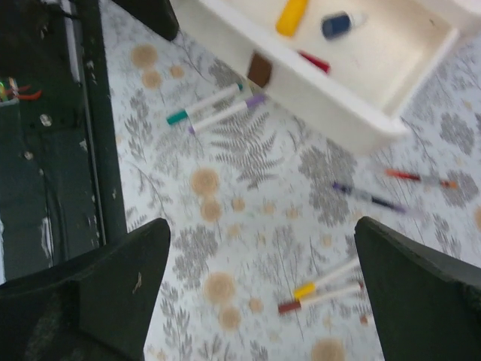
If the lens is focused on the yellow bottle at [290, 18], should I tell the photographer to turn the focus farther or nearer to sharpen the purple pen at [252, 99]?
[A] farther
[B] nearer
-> [A]
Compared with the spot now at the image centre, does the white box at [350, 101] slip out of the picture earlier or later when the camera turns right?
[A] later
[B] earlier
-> [A]
